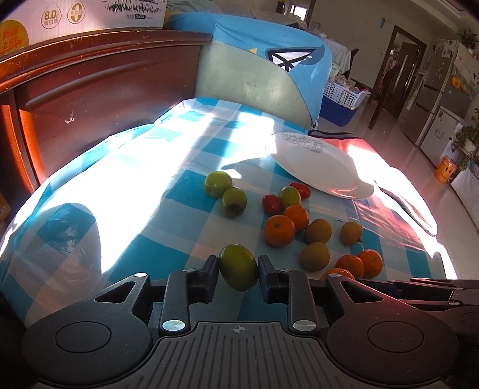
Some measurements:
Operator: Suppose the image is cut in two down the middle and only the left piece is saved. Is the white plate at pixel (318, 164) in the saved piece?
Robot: No.
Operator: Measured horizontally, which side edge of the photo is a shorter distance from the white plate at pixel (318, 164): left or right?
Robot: Right.
